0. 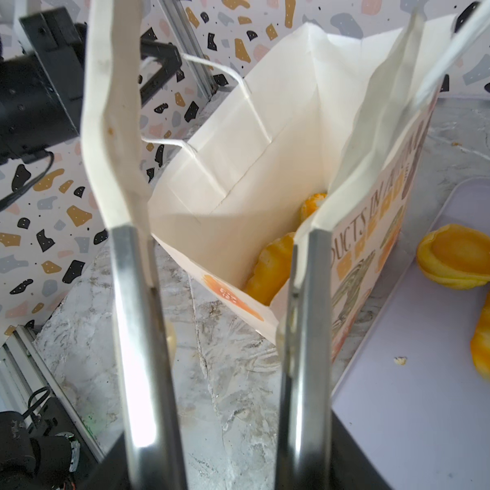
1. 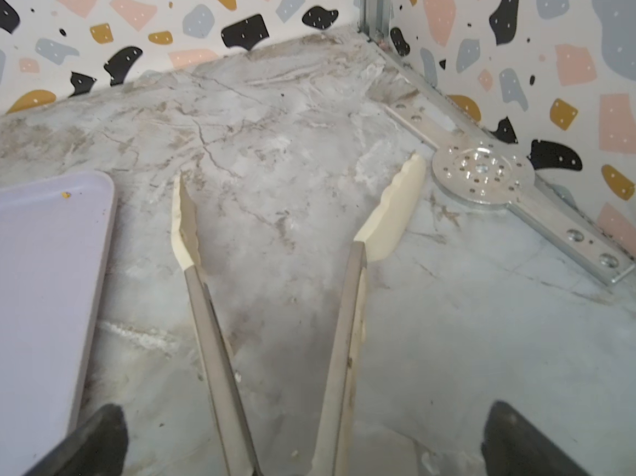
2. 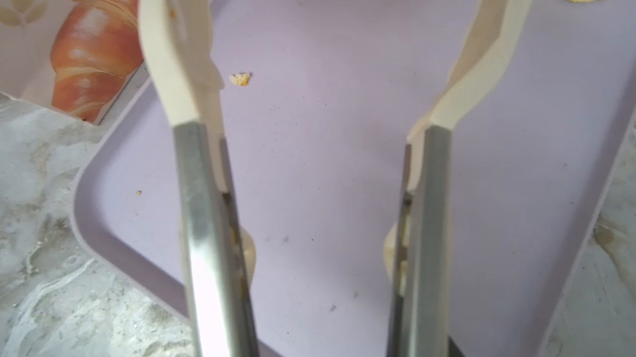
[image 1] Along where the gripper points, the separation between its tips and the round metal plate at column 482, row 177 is 17.5 centimeters.
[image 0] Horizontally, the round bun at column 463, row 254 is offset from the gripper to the right.
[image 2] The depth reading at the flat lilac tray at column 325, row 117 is 20.4 centimeters.
